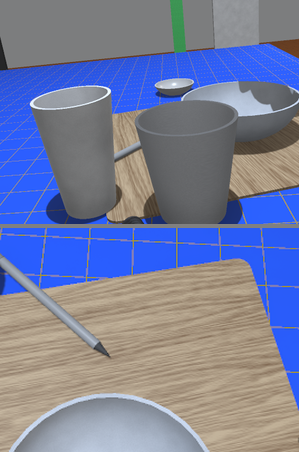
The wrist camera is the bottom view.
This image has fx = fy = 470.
<question>Q: distance between the pen at (47,301) and the spot at pixel (180,373)?
1) 13.0 cm 2) 8.0 cm</question>
<answer>1) 13.0 cm</answer>
<question>What is the Euclidean distance between the spot at pixel (235,385) and the spot at pixel (236,399)?</question>
<answer>1.1 cm</answer>
<question>Depth estimate for the pen at (47,301), please.
1) 64.0 cm 2) 40.1 cm 3) 102.1 cm 4) 25.1 cm</question>
<answer>2) 40.1 cm</answer>
<question>How far back from the lens is the spot at pixel (236,399)?
1) 81.1 cm 2) 39.1 cm 3) 348.0 cm 4) 168.0 cm</question>
<answer>2) 39.1 cm</answer>
<question>distance camera the spot at pixel (235,385)
1) 39.5 cm 2) 92.9 cm 3) 25.8 cm 4) 60.6 cm</question>
<answer>1) 39.5 cm</answer>
<question>Looking at this photo, what's the depth of the spot at pixel (180,373)?
1) 60.9 cm 2) 39.6 cm 3) 93.8 cm</question>
<answer>2) 39.6 cm</answer>
<question>What's the depth to the spot at pixel (182,346)?
1) 20.9 cm 2) 40.4 cm 3) 10.8 cm</question>
<answer>2) 40.4 cm</answer>
